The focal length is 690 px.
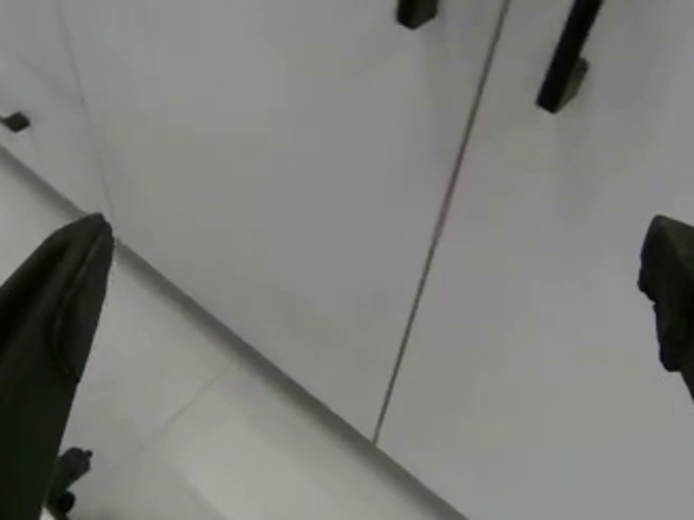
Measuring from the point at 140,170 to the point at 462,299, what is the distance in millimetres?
369

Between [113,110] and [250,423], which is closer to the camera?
[113,110]

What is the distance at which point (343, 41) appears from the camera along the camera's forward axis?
0.371 meters

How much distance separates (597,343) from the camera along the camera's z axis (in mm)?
378

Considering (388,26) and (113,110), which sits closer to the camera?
(388,26)

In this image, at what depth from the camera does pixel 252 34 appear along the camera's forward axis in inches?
16.56

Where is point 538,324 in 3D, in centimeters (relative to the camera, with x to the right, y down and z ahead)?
(10.9, 3.7, 40.1)

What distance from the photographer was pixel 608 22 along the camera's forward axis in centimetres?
27.0

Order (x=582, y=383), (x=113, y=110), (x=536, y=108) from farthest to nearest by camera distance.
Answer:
(x=113, y=110) → (x=582, y=383) → (x=536, y=108)

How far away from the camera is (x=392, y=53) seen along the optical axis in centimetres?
35.3

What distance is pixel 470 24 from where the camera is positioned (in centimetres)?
31.0

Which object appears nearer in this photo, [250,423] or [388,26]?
[388,26]

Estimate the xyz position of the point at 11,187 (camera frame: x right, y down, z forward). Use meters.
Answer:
(-0.492, -0.106, 0.988)

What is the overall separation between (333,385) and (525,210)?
35.4 centimetres

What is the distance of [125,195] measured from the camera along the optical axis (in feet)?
2.375

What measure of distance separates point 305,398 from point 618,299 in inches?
20.72

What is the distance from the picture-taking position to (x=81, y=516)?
2.440 feet

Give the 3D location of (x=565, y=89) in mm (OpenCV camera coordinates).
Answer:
(85, -67, 272)

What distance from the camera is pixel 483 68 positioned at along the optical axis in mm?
321

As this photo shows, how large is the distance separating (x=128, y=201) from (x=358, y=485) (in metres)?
0.400

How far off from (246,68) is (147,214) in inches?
12.37

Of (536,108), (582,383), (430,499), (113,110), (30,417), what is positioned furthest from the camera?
(430,499)

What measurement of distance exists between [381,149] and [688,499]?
27.1cm
